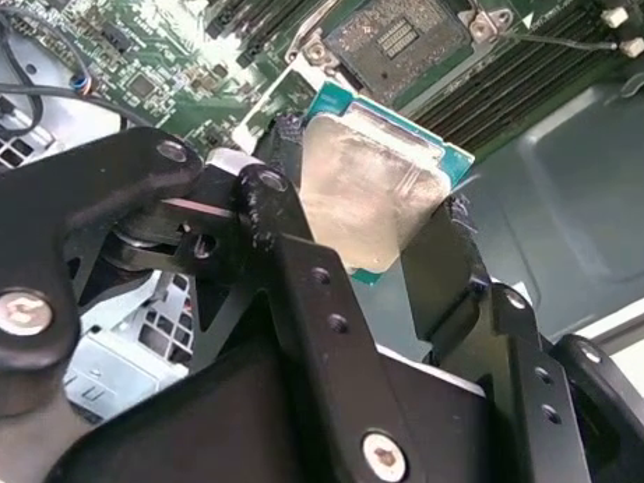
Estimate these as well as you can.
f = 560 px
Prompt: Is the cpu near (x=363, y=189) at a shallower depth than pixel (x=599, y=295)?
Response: Yes

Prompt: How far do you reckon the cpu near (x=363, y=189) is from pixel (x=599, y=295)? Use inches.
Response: 4.8 inches

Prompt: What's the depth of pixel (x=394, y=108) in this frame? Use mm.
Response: 304 millimeters

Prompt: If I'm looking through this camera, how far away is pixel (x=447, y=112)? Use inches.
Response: 12.0 inches

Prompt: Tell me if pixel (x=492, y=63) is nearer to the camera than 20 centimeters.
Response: No

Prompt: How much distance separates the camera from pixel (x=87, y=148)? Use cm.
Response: 9.2 centimeters

